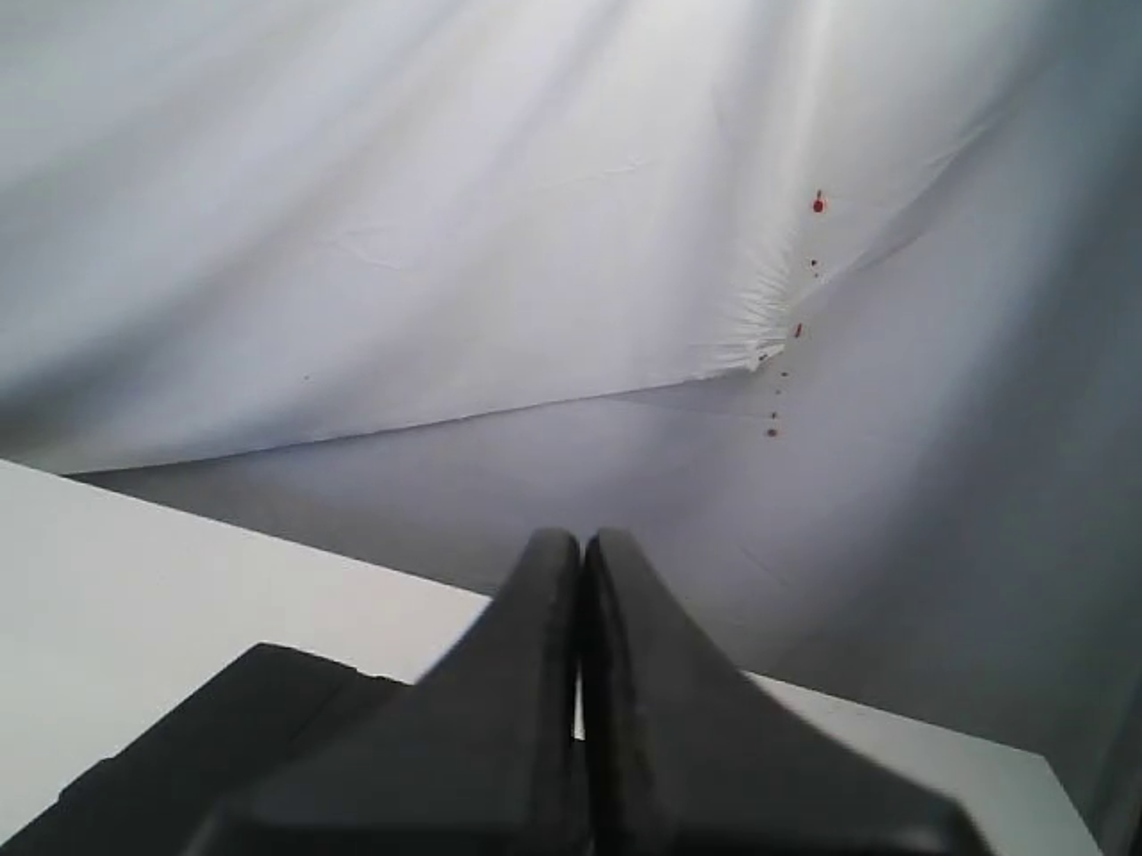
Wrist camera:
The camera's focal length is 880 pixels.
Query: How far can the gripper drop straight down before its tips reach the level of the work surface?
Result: To bring its tips level with the work surface, the hand must descend 27.8 cm.
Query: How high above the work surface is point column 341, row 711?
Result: Relative to the work surface, the height of point column 341, row 711 is 5.9 cm.
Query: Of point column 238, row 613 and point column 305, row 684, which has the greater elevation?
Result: The one that's higher is point column 305, row 684.
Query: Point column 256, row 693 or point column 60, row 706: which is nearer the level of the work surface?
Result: Of point column 256, row 693 and point column 60, row 706, point column 60, row 706 is lower.
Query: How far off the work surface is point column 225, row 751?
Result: Point column 225, row 751 is 5.9 cm above the work surface.
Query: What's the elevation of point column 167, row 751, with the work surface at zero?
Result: Measured up from the work surface, point column 167, row 751 is at 5.8 cm.
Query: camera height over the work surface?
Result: The lens's height over the work surface is 33.5 cm.
